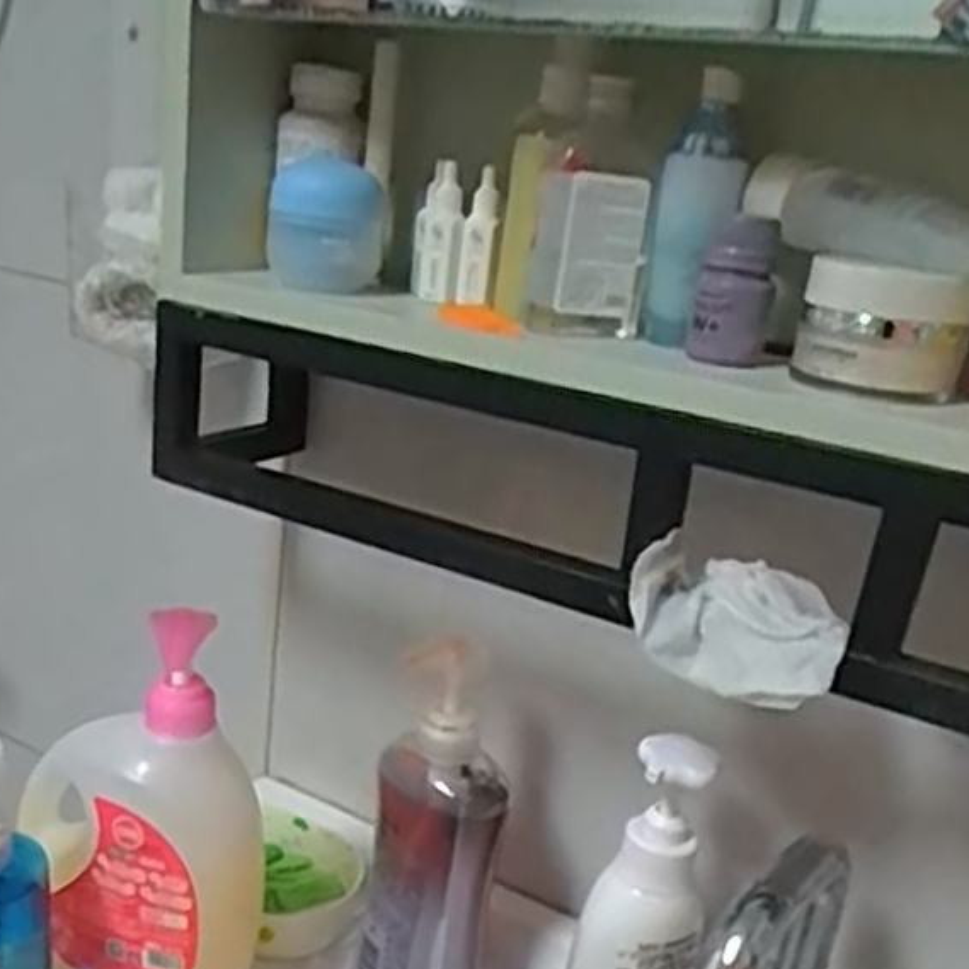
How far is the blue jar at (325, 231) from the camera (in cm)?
61.2
